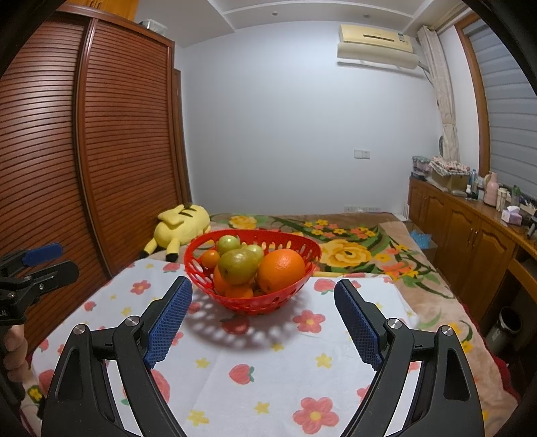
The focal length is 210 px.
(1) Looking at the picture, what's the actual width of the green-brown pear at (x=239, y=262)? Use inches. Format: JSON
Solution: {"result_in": 2.5}
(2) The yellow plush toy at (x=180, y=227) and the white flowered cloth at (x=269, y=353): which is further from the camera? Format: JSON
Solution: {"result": "yellow plush toy"}
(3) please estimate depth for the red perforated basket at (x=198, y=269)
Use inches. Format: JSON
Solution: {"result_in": 14.8}
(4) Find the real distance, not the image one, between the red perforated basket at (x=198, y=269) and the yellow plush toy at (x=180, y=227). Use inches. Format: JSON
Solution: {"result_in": 30.1}
